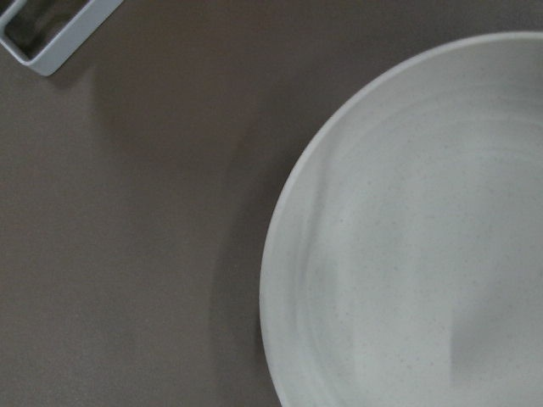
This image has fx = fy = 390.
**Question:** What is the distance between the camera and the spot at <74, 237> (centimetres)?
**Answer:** 18.7 centimetres

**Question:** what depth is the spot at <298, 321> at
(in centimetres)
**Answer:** 17.0 centimetres

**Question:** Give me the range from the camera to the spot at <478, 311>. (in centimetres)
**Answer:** 17.2 centimetres

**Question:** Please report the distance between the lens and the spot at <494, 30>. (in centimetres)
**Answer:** 17.9 centimetres

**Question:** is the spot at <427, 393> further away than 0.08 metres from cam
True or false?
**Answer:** true

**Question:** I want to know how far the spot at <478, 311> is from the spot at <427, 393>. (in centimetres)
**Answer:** 4.2 centimetres

